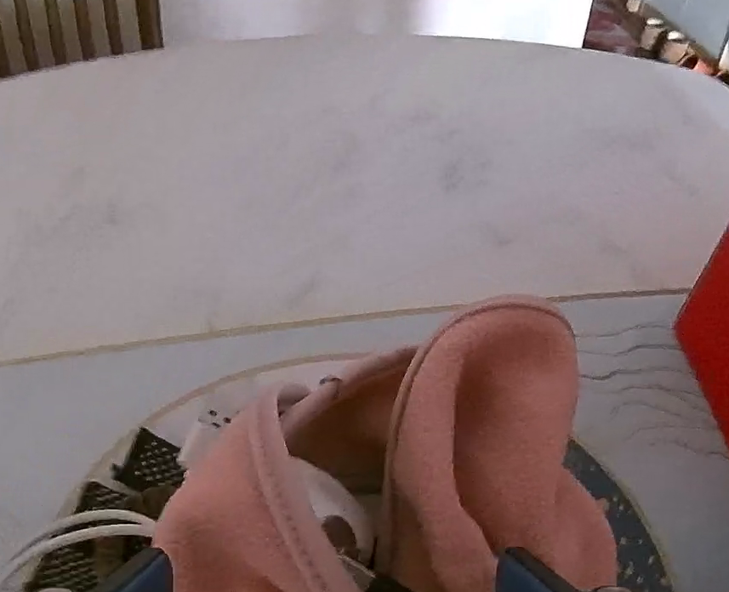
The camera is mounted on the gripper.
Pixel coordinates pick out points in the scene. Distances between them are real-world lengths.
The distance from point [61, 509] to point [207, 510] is 98 mm.
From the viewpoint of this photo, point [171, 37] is 1062 mm away.
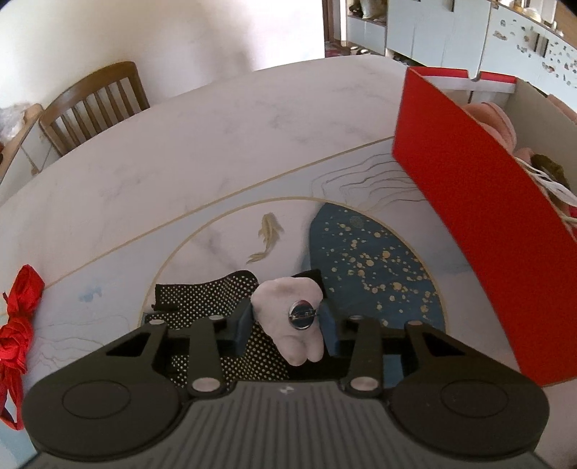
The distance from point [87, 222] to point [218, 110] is 241 mm.
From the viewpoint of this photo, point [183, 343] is 88 mm away.
